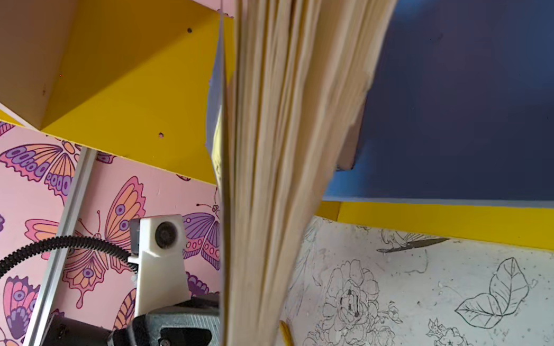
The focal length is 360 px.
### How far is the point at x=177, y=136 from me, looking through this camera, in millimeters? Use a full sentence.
The point at x=177, y=136 sits 412 millimeters from the camera.

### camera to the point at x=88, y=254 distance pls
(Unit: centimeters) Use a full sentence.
The point at x=88, y=254 lies at roughly 71.2 centimeters from the camera.

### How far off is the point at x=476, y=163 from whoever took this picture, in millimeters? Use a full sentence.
The point at x=476, y=163 lies at roughly 181 millimeters from the camera.

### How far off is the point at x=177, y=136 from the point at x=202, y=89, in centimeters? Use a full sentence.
The Euclidean distance from the point at x=202, y=89 to the point at x=177, y=136 measures 6.3 centimeters.

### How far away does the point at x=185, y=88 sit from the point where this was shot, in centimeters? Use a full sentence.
The distance between the lens and the point at x=185, y=88 is 41.9 centimeters.

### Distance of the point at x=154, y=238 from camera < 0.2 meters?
No.

